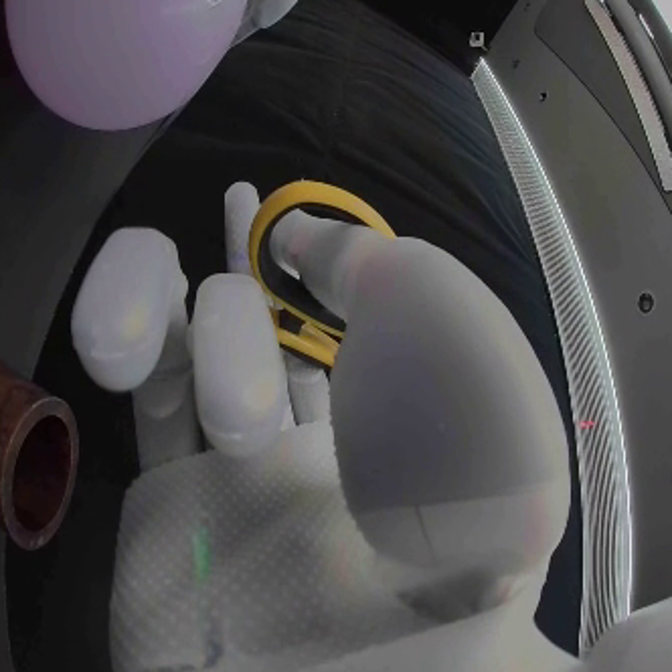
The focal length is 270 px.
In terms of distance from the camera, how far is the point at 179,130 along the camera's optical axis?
0.68 m

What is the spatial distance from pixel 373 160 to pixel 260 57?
2.100ft

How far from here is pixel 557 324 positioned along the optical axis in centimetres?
114.4

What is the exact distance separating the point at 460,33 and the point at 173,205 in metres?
2.79

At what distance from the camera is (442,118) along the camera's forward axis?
133.3cm

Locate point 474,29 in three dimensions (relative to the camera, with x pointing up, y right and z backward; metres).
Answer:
(2.299, 1.322, -1.683)

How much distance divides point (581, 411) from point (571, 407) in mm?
56

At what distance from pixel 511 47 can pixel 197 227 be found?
273.3 centimetres

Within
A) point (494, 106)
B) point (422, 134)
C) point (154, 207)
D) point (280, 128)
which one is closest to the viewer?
point (154, 207)

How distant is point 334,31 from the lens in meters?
1.21

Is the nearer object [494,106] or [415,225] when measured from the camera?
[415,225]

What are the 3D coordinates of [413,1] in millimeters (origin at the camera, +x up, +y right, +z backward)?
(2390, 690, -1607)

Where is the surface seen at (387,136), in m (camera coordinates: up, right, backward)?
(0.698, 0.225, -1.045)

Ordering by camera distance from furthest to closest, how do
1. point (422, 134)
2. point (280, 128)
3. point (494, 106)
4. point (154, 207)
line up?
point (494, 106), point (422, 134), point (280, 128), point (154, 207)

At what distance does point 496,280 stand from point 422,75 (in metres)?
1.28

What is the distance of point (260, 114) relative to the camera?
0.81 m

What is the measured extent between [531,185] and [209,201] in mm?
1807

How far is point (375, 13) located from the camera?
1597 millimetres

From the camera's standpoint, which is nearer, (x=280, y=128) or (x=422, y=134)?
(x=280, y=128)

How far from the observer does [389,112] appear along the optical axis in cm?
111.6

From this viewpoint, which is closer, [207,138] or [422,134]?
[207,138]

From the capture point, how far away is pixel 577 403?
3.248 feet

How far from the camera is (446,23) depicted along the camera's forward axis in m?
1.69
